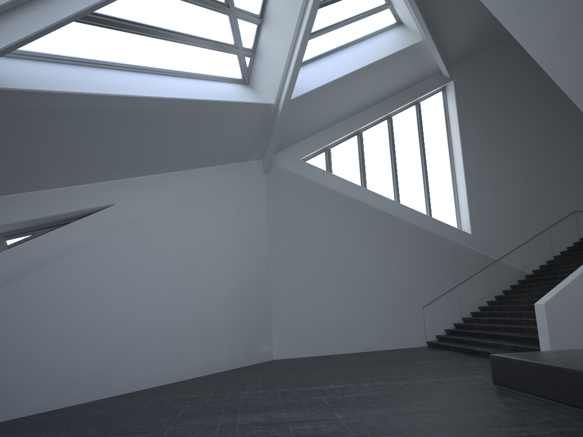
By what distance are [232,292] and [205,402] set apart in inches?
200

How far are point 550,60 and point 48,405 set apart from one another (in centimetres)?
1209

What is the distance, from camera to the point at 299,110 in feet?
48.9

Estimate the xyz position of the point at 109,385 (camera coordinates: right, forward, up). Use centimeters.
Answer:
(-332, 920, -304)

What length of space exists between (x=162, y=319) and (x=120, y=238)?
200cm

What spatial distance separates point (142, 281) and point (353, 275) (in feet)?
25.0

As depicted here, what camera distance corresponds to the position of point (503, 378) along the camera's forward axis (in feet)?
24.0

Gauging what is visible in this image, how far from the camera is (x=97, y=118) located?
345 inches

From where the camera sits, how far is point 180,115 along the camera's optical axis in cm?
1068

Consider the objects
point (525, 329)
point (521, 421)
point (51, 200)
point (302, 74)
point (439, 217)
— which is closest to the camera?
point (521, 421)

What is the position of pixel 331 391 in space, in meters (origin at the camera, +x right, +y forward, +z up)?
(0.68, 8.56, -2.93)

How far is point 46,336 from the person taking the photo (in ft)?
26.9

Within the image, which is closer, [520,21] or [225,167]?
[520,21]

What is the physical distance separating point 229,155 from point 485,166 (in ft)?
33.6

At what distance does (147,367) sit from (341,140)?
10.3m

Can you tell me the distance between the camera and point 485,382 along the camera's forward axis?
28.5 feet

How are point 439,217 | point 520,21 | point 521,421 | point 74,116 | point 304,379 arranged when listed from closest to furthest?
point 521,421 → point 74,116 → point 304,379 → point 520,21 → point 439,217

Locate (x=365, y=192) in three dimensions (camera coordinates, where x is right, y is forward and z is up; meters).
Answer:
(2.44, 16.69, 0.86)

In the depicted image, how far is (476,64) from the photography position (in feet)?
64.0

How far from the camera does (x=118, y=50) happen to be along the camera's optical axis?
9.68 meters

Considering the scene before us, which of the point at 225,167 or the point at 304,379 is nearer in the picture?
the point at 304,379

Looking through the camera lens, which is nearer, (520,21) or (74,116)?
(74,116)

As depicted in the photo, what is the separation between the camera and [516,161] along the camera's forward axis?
760 inches
